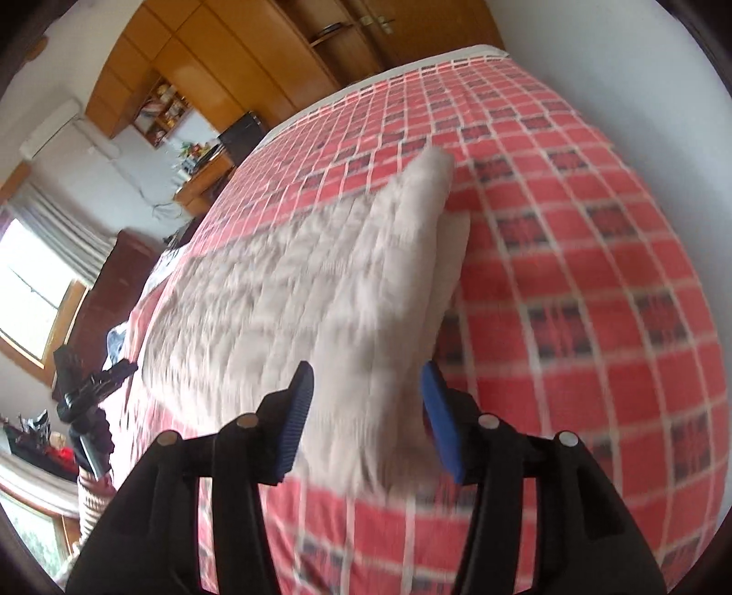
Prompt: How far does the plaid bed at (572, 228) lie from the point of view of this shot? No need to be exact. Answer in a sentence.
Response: The camera sees the plaid bed at (572, 228) at a depth of 20 cm.

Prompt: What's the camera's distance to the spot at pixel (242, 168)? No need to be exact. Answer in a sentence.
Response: The camera depth at the spot at pixel (242, 168) is 86 cm.

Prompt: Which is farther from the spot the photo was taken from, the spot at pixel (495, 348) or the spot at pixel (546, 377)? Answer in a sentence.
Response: Comparing the spot at pixel (546, 377) and the spot at pixel (495, 348), the more distant object is the spot at pixel (495, 348).

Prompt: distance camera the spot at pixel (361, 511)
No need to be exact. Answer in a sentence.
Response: Seen from the camera, the spot at pixel (361, 511) lies at a depth of 16 cm.

